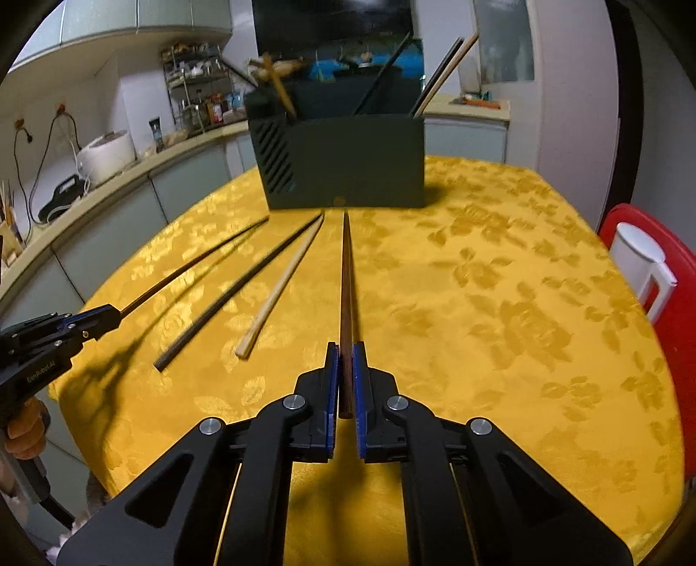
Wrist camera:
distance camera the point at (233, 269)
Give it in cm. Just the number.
24.9
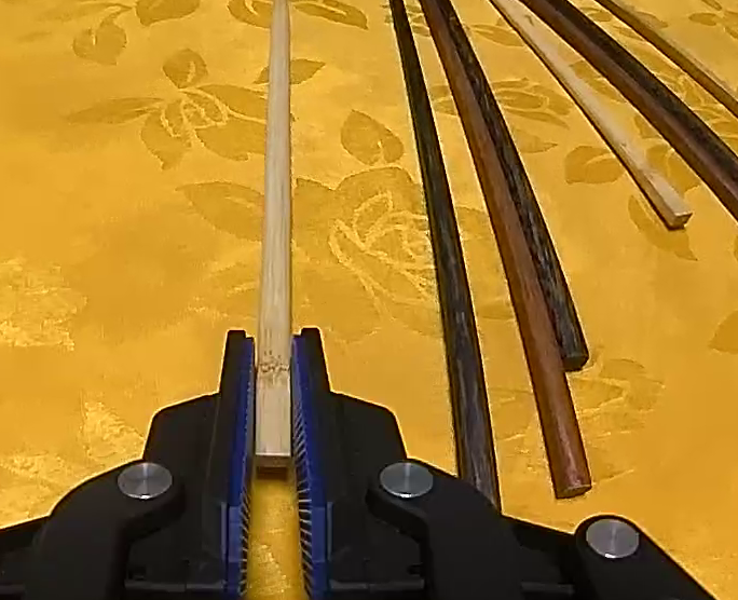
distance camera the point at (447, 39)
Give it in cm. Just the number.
22.6
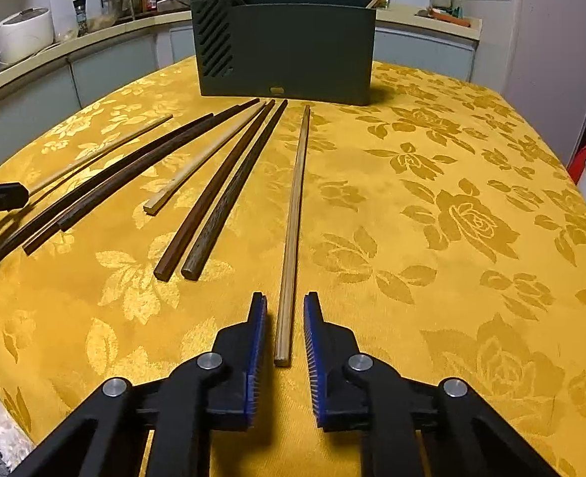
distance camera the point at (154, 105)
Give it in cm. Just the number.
33.3
